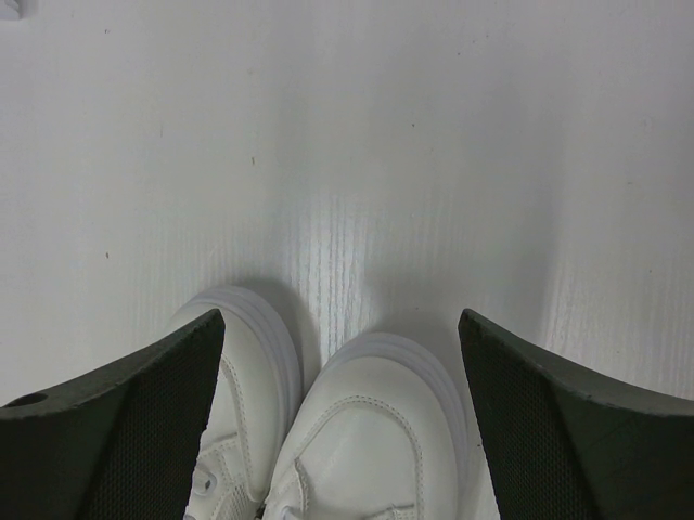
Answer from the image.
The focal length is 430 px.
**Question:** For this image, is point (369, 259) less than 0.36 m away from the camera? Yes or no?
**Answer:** Yes.

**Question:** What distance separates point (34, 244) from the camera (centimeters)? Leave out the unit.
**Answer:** 28.8

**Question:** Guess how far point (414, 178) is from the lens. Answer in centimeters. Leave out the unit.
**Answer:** 20.5

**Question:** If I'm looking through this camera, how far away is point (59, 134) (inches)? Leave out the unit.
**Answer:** 10.8

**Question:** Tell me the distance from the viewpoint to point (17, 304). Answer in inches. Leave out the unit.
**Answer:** 11.7

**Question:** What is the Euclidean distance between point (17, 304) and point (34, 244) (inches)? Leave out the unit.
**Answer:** 1.9

